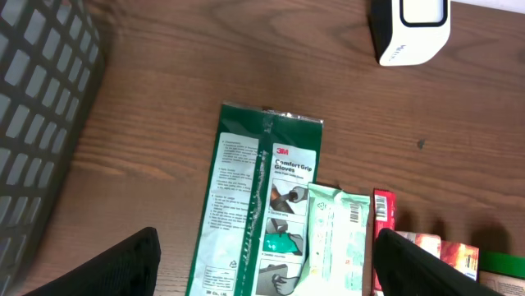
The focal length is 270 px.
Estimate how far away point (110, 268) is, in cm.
6.9
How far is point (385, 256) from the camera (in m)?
0.085
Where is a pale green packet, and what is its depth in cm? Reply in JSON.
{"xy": [332, 270], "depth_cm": 30.5}
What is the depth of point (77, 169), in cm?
32.0
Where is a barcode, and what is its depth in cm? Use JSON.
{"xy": [381, 210], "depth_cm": 34.9}
